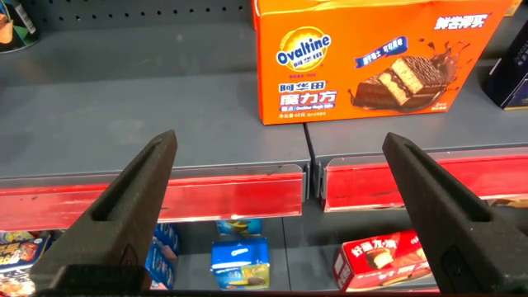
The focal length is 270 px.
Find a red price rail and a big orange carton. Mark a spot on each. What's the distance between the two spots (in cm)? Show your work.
Red price rail: at (206, 194), depth ≈ 22.3 cm
Big orange carton: at (371, 63), depth ≈ 21.0 cm
Difference across the image ≈ 16.8 cm
Depth difference = 22.3 - 21.0 = 1.3 cm
Straight-line distance = sqrt(difference across the image^2 + depth difference^2) = sqrt(16.8^2 + 1.3^2) = 16.9 cm
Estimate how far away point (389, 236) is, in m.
0.479
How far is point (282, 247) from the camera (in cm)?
59.4
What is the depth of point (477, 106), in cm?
25.6
